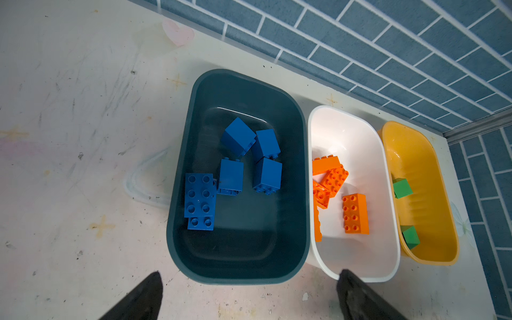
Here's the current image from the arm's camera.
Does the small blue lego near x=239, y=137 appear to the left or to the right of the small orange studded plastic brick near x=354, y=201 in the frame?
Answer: left
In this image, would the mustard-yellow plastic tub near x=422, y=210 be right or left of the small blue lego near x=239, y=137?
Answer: right
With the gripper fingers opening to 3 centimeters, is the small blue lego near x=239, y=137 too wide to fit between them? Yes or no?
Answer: Yes.
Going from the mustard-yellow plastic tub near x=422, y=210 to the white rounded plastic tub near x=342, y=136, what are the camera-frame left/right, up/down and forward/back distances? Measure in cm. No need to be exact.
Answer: 17 left, 14 up, 2 back
